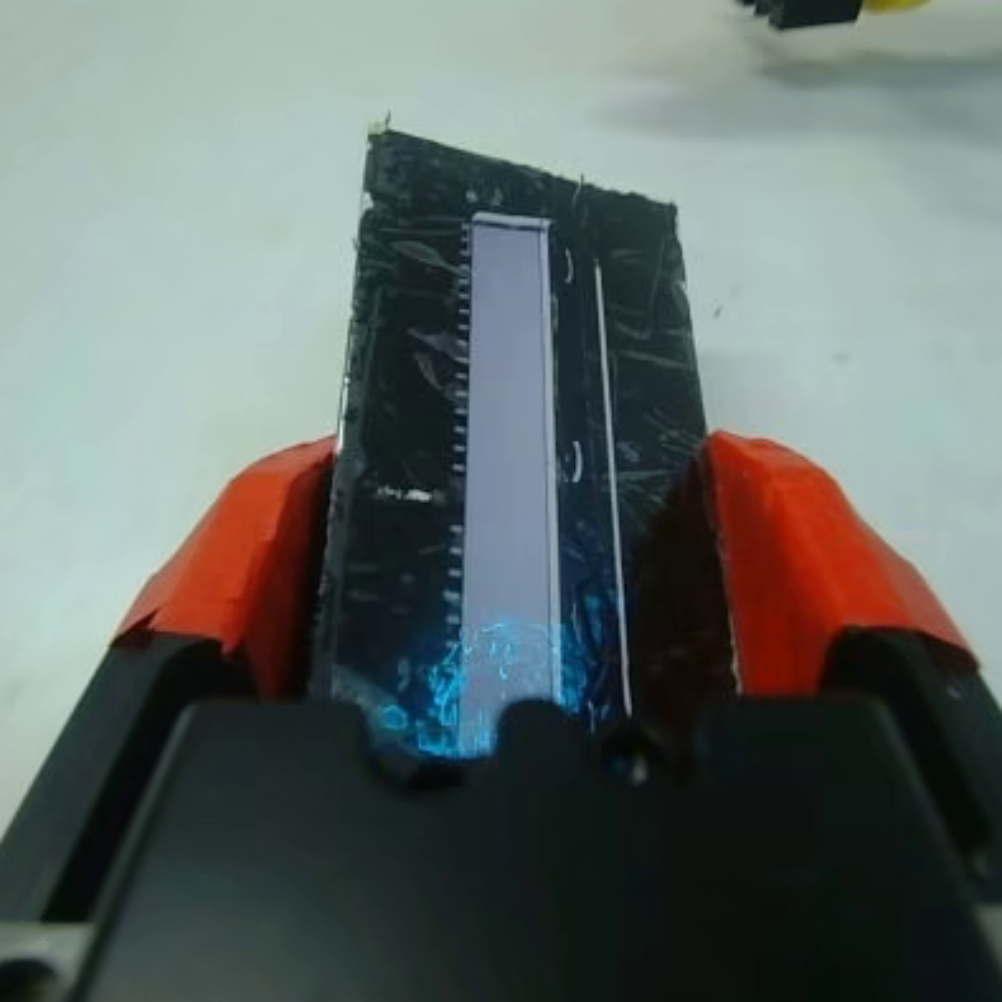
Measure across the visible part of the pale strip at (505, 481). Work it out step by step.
True size ≈ 1.3 cm
Edge pixels: (466, 481), (557, 483)
Size in the image = √((557 - 466)² + (483 - 481)²) = 91 px
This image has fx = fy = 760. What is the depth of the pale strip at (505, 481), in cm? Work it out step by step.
Depth = focal length × true size / size in the image = 760 × 1.3 / 91 = 10.9 cm
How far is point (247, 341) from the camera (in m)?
0.169
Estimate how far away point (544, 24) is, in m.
0.273
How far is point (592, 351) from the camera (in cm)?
12.5
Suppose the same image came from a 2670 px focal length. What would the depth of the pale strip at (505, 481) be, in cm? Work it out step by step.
Depth = focal length × true size / size in the image = 2670 × 1.3 / 91 = 38.1 cm
